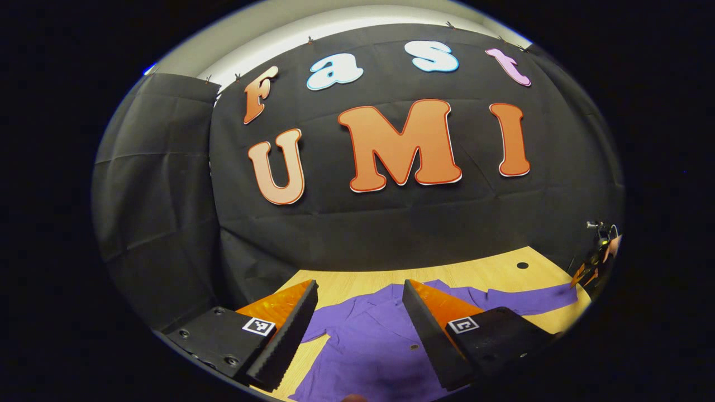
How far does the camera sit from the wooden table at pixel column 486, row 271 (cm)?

53.0

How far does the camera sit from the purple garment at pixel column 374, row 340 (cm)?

32.9

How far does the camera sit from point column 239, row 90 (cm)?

63.4

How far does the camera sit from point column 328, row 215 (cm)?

70.1

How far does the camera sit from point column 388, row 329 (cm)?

36.9

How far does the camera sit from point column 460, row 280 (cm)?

53.6

